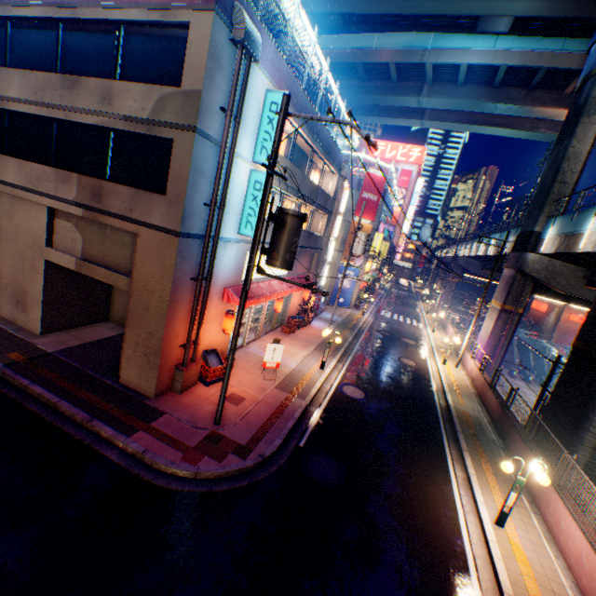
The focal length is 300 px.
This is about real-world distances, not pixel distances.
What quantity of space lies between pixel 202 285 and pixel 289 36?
1023 cm

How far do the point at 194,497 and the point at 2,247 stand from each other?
43.5ft

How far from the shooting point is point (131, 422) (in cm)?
904

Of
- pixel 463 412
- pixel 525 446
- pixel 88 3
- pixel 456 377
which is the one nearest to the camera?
pixel 88 3

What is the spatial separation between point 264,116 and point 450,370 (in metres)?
19.5

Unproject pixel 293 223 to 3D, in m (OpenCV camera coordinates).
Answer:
(-0.11, -1.96, 7.88)

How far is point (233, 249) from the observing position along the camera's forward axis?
12102mm

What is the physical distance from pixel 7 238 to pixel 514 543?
2067cm

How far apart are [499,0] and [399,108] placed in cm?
1831

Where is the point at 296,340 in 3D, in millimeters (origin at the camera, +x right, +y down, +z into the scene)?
(-90, 2730, 19203)

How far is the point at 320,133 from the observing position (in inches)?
669

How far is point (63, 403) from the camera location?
910 centimetres

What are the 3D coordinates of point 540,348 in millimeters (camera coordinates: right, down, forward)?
(40118, 8393, 49281)

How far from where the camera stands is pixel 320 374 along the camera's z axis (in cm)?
1527

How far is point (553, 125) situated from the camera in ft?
105

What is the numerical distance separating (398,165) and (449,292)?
1495 inches

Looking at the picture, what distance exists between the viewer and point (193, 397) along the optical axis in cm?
1095

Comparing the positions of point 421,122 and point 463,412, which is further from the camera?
point 421,122

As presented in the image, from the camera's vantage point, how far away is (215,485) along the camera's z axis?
789 centimetres

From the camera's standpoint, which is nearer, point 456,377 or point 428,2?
point 456,377

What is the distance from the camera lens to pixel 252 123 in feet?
35.4

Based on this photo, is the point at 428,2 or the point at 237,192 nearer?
the point at 237,192

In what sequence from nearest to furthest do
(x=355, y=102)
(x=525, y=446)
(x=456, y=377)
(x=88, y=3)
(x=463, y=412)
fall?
(x=88, y=3) < (x=525, y=446) < (x=463, y=412) < (x=456, y=377) < (x=355, y=102)
